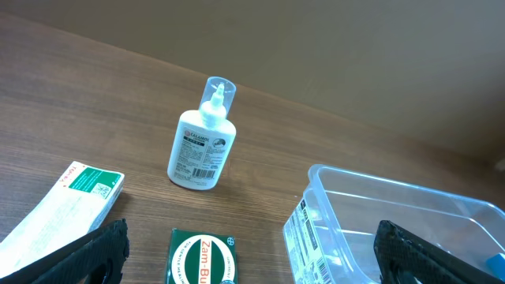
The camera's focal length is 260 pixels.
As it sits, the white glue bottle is 0.135 metres tall.
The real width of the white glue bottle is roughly 0.061 metres.
